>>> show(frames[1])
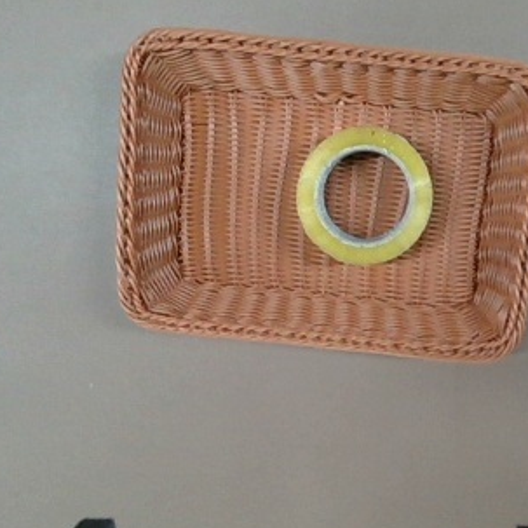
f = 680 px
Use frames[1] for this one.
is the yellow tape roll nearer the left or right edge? right
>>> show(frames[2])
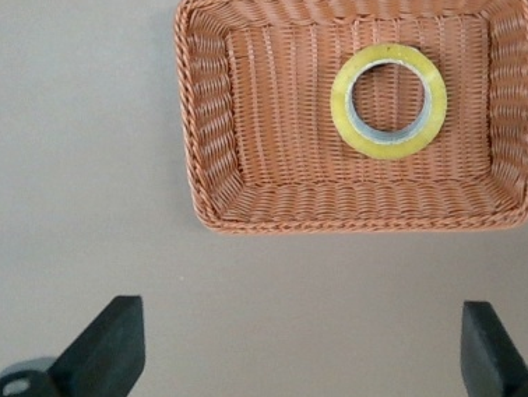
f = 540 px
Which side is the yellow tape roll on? right
